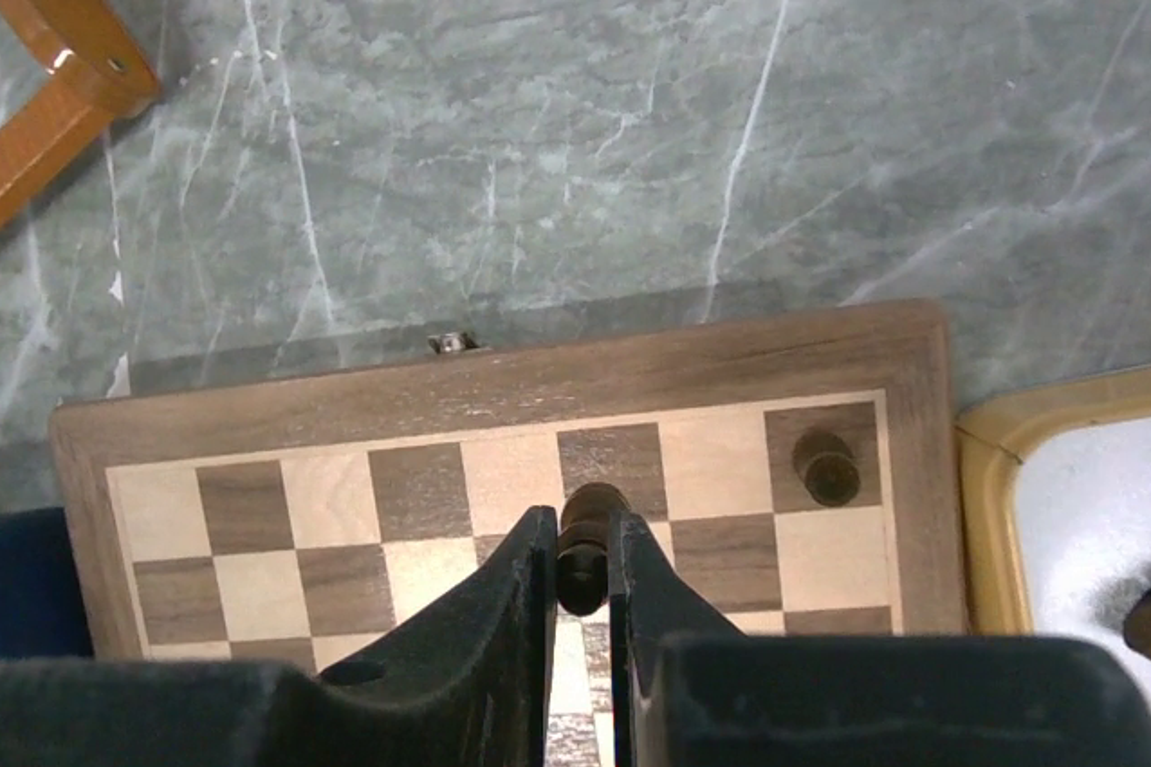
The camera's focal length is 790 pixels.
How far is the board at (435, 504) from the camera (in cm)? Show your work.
Actual size ≈ 28.6 cm
Opposite edges: (72, 532), (951, 465)
Size in the image = sqrt((951 - 72)^2 + (532 - 465)^2) = 882 px
Depth = focal length * actual size / size in the image = 790 * 28.6 / 882 = 25.6 cm
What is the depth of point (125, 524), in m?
0.263
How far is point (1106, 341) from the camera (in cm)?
23.2
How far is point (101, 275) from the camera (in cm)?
27.8
